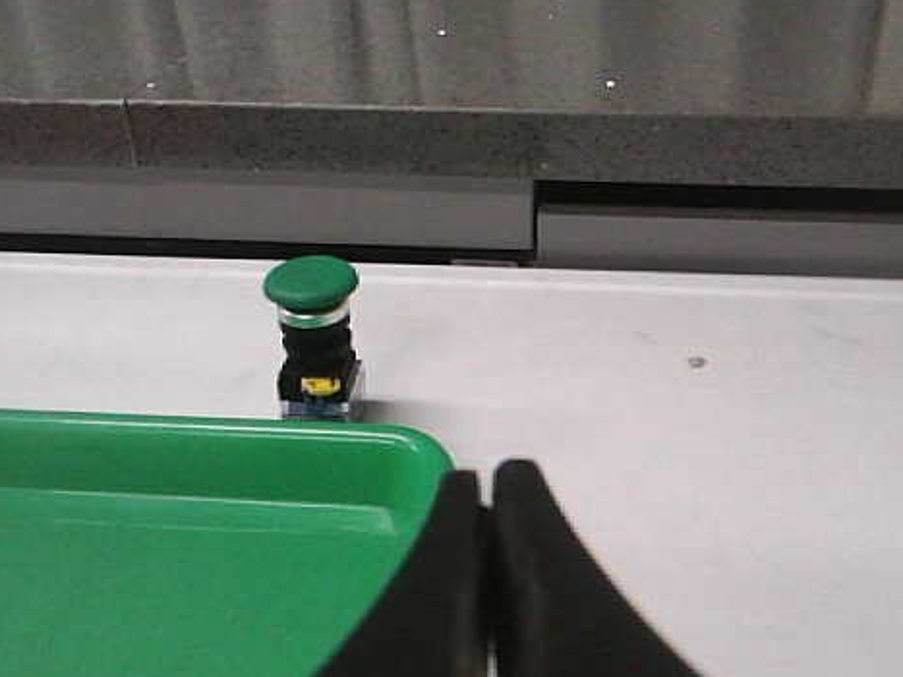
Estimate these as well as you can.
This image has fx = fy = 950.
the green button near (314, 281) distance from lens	0.385 metres
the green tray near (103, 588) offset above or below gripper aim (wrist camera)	0.152 metres down
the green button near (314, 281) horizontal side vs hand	left
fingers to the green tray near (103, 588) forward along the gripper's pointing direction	0.181 metres
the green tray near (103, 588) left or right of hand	left
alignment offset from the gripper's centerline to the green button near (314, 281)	0.073 metres left / 0.066 metres down
